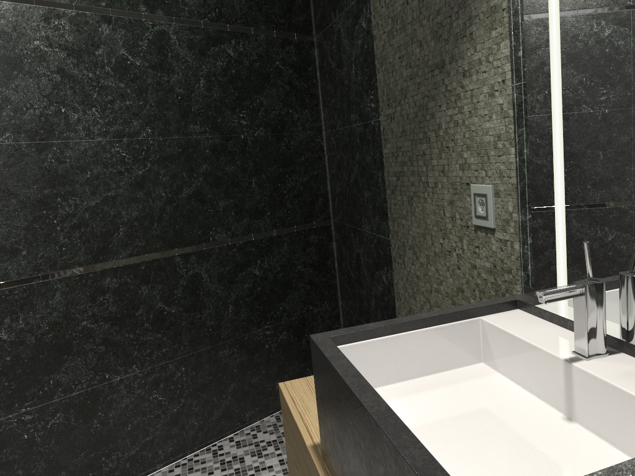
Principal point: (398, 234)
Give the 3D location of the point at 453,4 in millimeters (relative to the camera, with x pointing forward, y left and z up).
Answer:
(1693, -172, 717)

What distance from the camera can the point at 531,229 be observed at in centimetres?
147

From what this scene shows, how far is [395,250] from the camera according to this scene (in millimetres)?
2466

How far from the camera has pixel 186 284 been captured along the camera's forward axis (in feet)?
9.05

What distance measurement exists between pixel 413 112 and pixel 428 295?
28.4 inches

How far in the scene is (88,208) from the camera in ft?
7.88

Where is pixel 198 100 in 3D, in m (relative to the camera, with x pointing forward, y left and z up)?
(2.76, 1.02, 0.68)

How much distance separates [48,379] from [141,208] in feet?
2.73

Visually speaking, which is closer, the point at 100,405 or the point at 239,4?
the point at 100,405

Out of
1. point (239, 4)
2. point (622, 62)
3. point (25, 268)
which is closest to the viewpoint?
point (622, 62)

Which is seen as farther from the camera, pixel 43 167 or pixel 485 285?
pixel 43 167

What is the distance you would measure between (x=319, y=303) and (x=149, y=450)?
4.02ft

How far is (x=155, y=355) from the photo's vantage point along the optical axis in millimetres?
2653

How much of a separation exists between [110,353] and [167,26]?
1574 millimetres

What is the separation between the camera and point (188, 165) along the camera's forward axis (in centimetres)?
273

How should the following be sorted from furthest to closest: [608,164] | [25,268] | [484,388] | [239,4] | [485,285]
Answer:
[239,4] > [25,268] > [485,285] > [484,388] > [608,164]

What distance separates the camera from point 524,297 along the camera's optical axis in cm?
150

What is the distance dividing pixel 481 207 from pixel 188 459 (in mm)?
2118

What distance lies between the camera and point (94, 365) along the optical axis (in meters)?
2.45

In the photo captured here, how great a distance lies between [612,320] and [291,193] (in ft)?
7.79

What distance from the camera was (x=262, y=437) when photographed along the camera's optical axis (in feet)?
9.63

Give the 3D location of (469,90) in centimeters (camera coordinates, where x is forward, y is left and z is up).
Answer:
(167, -22, 44)

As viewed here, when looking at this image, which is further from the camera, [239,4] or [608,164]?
[239,4]
